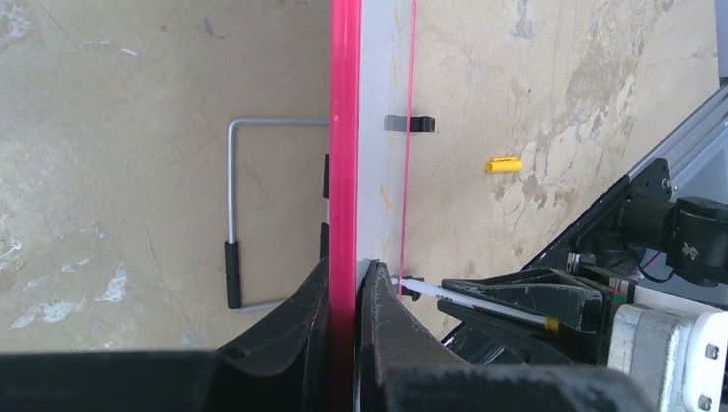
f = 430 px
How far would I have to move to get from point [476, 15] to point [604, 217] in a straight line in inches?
12.6 in.

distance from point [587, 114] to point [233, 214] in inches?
16.4 in.

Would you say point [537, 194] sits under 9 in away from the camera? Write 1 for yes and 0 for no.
0

